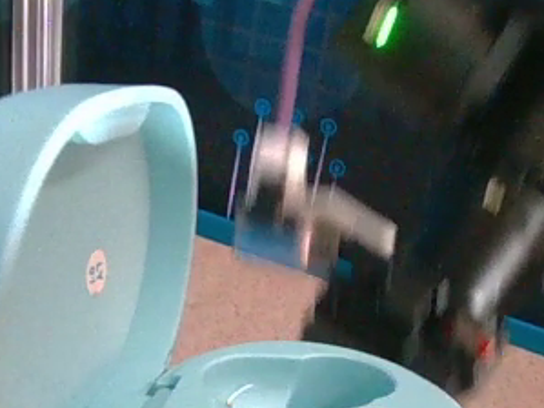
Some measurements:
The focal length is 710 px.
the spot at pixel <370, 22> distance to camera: 10.7 inches
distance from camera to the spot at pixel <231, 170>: 30.7 inches
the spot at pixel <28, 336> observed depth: 2.8 inches
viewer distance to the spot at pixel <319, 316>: 10.8 inches
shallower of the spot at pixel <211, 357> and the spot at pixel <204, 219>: the spot at pixel <211, 357>
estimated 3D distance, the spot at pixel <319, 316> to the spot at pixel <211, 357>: 7.3 inches
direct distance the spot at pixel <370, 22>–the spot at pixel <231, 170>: 20.3 inches
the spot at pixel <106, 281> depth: 3.5 inches
